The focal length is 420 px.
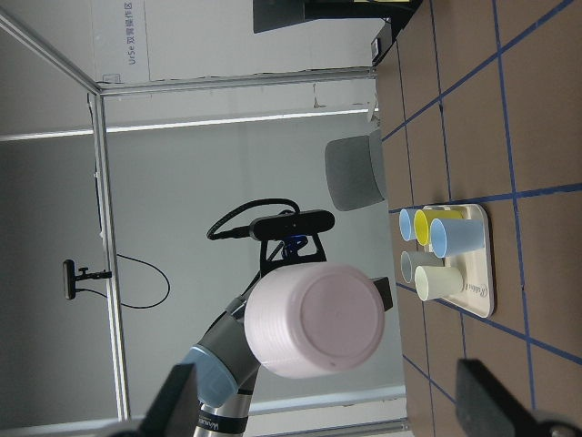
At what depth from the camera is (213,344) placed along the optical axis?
505mm

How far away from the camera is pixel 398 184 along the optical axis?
1.309 metres

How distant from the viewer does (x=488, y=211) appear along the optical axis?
0.787 meters

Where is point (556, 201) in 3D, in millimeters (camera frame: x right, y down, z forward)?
(374, -20, 603)

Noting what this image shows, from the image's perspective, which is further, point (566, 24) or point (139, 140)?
point (139, 140)

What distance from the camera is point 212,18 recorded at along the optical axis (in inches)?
94.51

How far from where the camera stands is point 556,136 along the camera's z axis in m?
0.588

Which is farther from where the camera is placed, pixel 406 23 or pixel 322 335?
pixel 406 23

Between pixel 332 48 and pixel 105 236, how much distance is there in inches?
68.43

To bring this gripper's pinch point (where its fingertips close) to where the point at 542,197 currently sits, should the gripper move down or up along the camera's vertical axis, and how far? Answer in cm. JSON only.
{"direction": "up", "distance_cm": 8.8}

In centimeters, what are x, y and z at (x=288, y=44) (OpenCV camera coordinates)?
(-4.4, -98.7, 241.9)

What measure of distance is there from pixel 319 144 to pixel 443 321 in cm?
147.4

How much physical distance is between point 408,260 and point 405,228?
0.082m

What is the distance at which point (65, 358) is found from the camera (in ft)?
7.504

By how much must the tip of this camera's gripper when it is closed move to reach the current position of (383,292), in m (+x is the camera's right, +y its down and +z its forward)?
(0.066, 0.008, 0.212)

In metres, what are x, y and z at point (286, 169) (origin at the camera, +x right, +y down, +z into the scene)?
(-0.052, -0.256, 2.340)

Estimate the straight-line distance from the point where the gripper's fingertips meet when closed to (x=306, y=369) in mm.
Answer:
135

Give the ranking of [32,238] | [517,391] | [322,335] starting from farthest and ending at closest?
[32,238] → [517,391] → [322,335]

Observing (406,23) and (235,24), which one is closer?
(406,23)

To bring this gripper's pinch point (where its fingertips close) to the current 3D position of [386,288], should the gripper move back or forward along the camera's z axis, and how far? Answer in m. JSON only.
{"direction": "forward", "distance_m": 0.223}

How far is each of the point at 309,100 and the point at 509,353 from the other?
6.115 ft

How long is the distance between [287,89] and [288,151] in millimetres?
351

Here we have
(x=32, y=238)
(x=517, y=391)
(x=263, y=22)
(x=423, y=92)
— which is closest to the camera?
(x=517, y=391)

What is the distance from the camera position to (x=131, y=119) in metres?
2.317

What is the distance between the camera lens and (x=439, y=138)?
97.7cm

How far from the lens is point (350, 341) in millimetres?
289

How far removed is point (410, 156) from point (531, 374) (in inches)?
25.54
